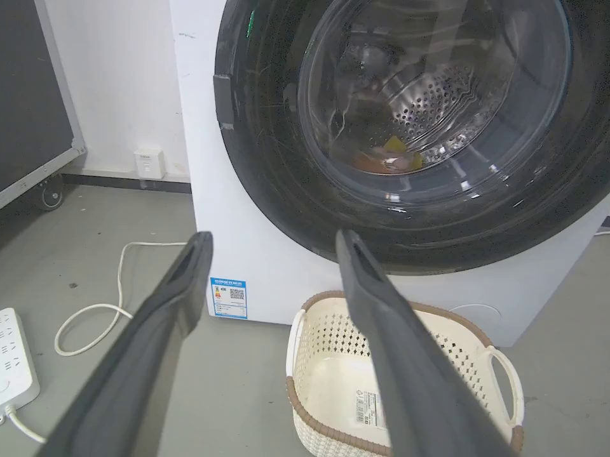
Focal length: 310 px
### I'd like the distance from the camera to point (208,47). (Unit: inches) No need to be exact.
Looks like 14 in.

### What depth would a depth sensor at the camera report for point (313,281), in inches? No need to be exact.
Somewhere near 22 in.

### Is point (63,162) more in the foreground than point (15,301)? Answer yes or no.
no

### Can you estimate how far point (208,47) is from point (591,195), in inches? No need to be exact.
Close to 20 in.

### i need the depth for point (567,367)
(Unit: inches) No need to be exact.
About 26 in.

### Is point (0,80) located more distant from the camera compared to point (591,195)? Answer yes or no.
yes

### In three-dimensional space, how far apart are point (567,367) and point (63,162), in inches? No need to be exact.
approx 57 in

